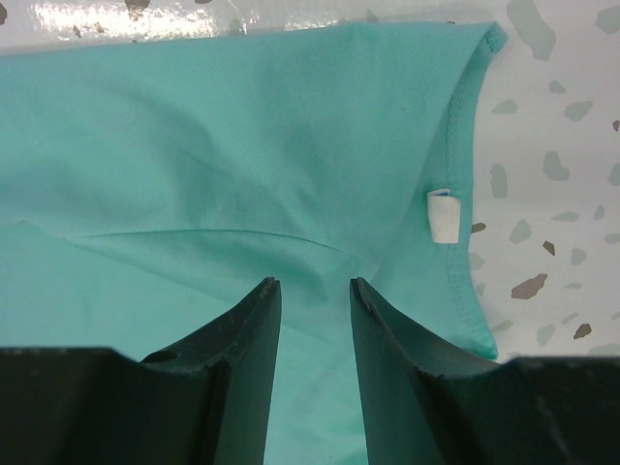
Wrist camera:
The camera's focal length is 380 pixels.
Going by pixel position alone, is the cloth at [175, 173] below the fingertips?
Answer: no
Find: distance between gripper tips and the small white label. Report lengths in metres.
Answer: ~0.09 m
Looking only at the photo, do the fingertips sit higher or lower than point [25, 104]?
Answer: lower
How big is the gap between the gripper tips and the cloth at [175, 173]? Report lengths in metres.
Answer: ~0.11 m
